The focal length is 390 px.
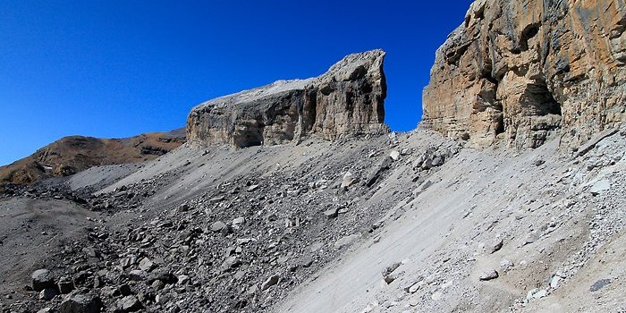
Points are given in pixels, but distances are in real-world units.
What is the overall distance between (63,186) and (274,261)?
2233 inches

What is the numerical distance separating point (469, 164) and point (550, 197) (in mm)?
7519

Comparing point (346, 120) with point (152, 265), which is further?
point (346, 120)

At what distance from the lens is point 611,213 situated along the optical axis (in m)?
6.55

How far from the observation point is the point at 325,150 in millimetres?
30047

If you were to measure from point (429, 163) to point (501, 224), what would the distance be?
9.65m

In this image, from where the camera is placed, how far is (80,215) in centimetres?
2886

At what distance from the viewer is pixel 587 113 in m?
10.3

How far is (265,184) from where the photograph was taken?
2716 cm

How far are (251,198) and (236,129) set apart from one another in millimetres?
18053

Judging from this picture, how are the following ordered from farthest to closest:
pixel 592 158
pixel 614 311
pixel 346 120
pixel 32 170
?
pixel 32 170 → pixel 346 120 → pixel 592 158 → pixel 614 311

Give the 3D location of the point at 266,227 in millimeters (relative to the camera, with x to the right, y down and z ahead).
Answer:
(-2321, 3515, 19359)

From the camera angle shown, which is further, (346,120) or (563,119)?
(346,120)

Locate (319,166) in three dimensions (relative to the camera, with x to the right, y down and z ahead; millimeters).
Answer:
(458, 703, 26766)

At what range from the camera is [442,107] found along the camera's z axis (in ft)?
68.5

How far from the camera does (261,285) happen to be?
570 inches

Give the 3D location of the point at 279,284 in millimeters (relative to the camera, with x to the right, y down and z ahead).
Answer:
(-1217, 4657, 14211)

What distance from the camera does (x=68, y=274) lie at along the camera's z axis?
17891 millimetres

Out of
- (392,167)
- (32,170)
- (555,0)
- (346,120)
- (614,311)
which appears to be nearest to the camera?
(614,311)

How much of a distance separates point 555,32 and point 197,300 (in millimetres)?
14912

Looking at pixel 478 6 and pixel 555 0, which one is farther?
pixel 478 6

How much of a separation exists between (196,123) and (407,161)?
1444 inches

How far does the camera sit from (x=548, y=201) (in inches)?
333
